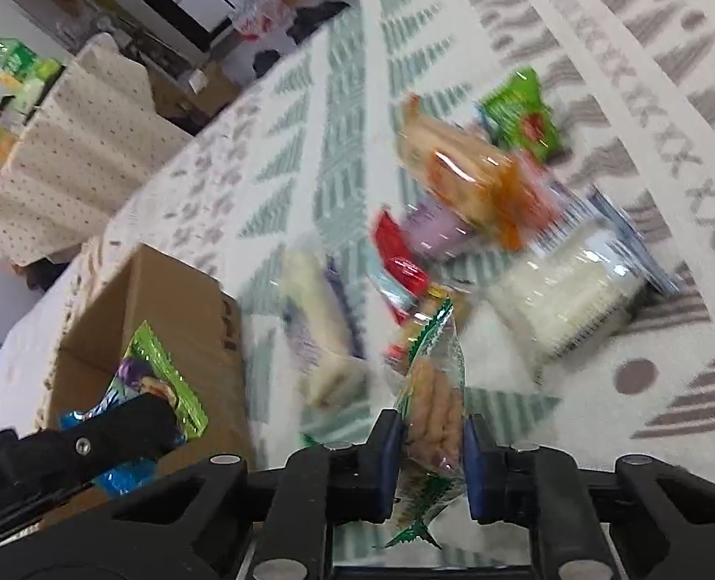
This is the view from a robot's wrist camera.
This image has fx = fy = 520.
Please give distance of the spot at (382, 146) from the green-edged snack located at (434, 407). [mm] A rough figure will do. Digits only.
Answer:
299
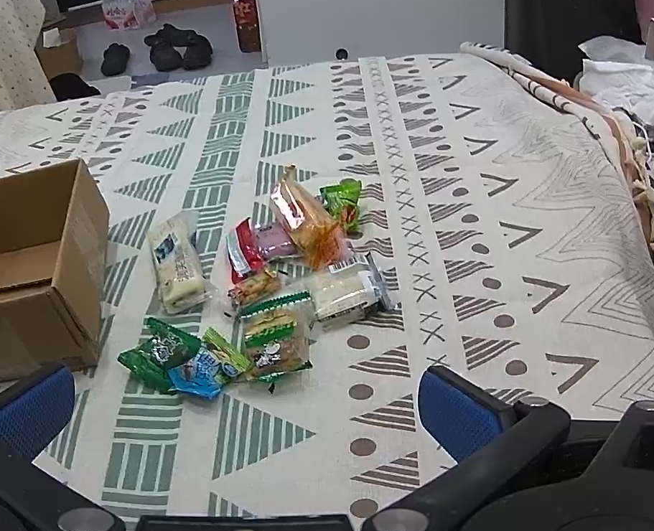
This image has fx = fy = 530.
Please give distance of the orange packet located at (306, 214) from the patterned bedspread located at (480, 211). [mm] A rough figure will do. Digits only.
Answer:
188
